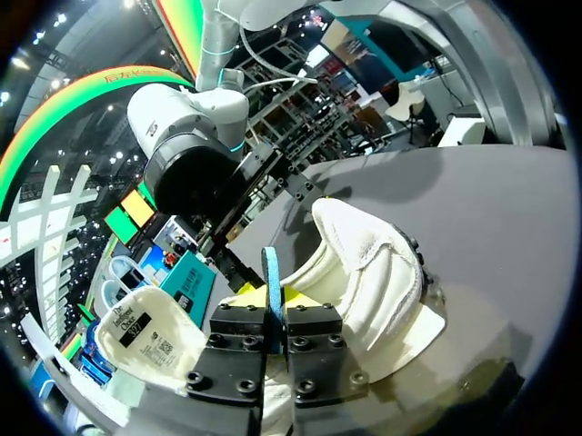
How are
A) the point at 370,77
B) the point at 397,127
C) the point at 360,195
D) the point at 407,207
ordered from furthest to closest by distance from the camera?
the point at 370,77
the point at 397,127
the point at 360,195
the point at 407,207

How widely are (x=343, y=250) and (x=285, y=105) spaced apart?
2.50 m

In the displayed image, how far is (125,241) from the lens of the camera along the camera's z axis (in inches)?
175.91

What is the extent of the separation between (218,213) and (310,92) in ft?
9.01

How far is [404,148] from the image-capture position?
71.79 inches

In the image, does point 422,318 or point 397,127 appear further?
point 397,127

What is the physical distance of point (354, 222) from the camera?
96 mm

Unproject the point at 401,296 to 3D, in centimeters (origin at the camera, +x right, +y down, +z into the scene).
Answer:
(6.7, 4.5, 8.8)

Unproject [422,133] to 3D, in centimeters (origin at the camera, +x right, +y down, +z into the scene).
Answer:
(161.5, -98.5, 166.3)

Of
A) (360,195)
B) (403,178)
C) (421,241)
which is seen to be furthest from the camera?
(360,195)

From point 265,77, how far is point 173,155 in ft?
8.04

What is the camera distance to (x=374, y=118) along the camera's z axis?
8.770 feet

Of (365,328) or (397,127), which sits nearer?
(365,328)

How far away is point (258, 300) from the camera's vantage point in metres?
0.09

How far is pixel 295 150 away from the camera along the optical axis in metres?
2.31

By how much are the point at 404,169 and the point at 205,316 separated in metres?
0.56

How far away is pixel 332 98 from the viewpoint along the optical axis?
7.379 ft

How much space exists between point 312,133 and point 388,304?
97.37 inches

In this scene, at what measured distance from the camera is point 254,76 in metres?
1.89

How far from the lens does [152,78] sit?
2931 millimetres

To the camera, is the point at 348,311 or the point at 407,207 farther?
the point at 407,207

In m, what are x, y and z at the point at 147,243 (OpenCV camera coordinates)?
(-4.191, 0.821, 4.802)

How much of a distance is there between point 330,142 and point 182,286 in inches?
96.50
